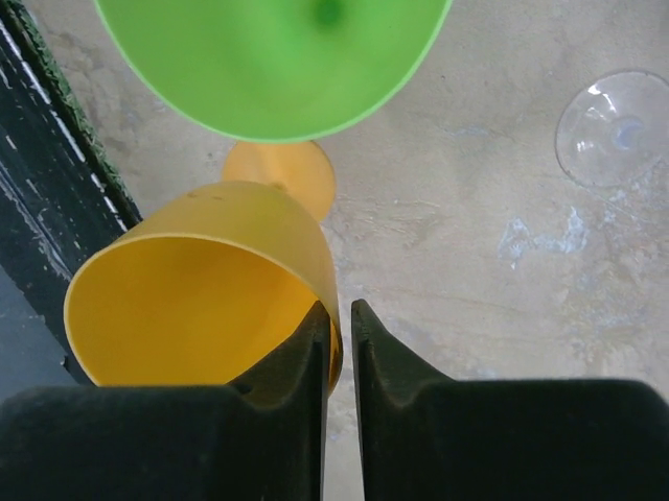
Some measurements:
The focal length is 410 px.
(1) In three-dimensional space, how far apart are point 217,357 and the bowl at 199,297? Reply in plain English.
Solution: 2.7 cm or so.
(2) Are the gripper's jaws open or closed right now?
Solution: Nearly closed
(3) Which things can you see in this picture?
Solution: A green cup-like object, a yellow goblet, a clear round glass-like piece and black gripper fingers are in view over a worn, pale surface.
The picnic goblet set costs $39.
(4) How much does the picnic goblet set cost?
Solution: The picnic goblet set costs $39.
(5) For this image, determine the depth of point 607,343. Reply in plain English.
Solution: Roughly 30.6 cm from the viewpoint.
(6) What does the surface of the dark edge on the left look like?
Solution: Scuffed, with pale scratches
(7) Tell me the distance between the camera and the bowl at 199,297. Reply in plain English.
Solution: 17.9 cm.
